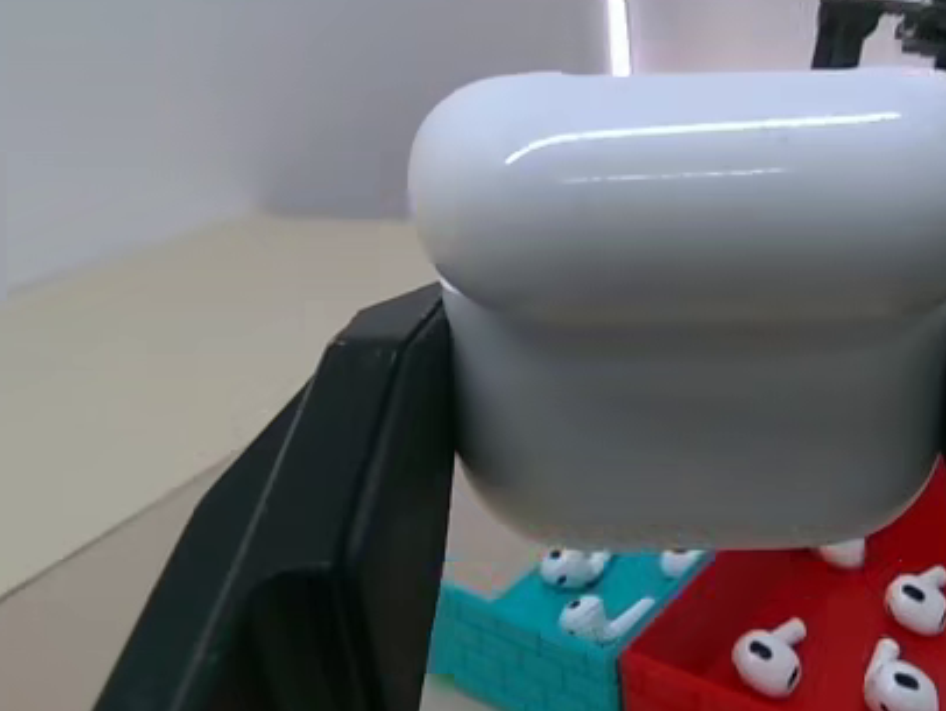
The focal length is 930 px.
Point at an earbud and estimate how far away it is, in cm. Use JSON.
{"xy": [767, 660], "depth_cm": 23.8}
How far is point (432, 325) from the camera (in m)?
0.086
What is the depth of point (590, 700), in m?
0.224
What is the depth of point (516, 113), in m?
0.078
